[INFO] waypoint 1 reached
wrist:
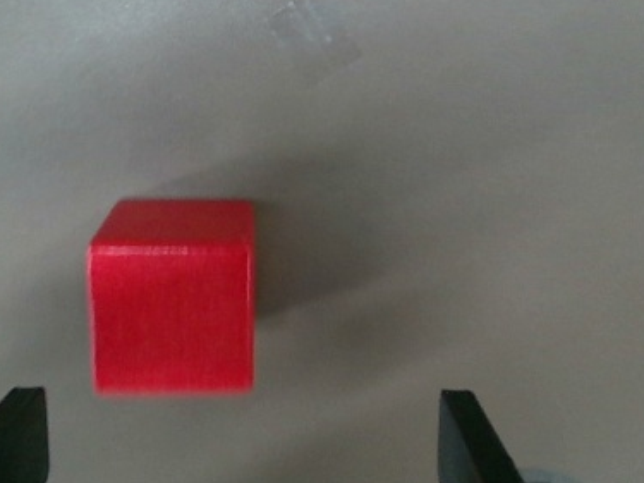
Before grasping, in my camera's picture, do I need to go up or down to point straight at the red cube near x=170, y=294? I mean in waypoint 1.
up
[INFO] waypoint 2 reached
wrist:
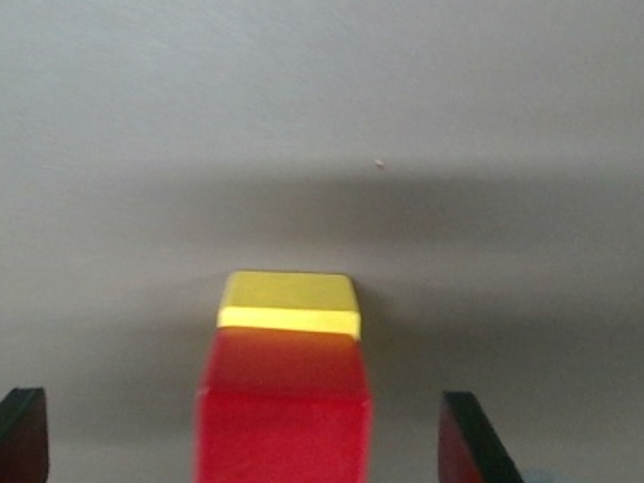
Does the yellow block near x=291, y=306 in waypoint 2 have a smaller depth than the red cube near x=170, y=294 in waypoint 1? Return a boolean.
False
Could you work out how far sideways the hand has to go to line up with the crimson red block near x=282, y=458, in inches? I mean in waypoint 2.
0.4 to the right
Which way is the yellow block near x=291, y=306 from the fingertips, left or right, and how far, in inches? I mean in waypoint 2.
0.5 to the right
